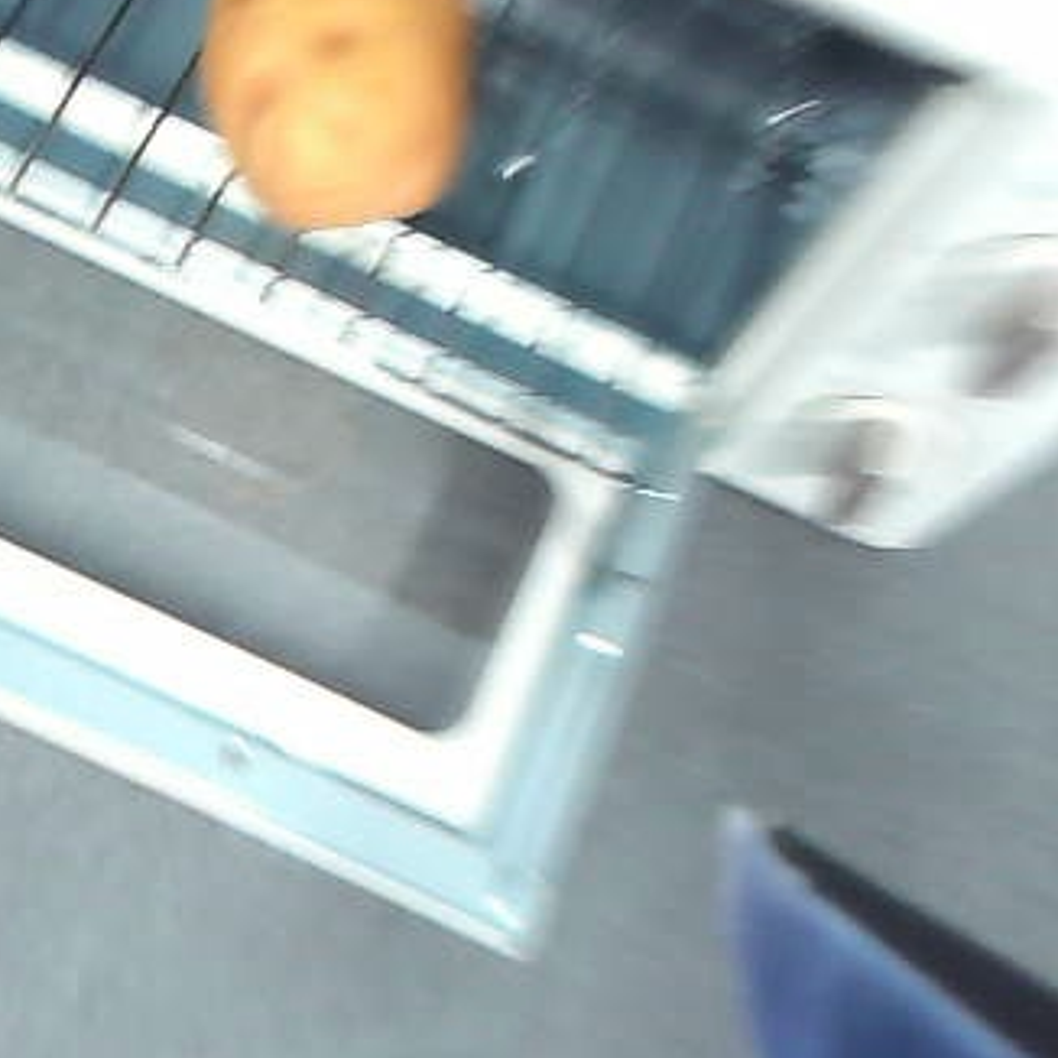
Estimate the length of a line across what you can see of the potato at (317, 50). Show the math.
Actual size ≈ 6.1 cm
Opposite edges: (206, 50), (468, 50)
Size in pixels = 468 − 206 = 262 px
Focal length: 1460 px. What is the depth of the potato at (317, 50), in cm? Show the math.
Depth = focal length × actual size ÷ size in pixels = 1460 × 6.1 ÷ 262 = 34.0 cm
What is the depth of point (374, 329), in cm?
43.3
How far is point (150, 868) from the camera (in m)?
0.40
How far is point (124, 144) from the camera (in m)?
0.41
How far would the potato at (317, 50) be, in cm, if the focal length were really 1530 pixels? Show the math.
Depth = focal length × actual size ÷ size in pixels = 1530 × 6.1 ÷ 262 = 35.6 cm
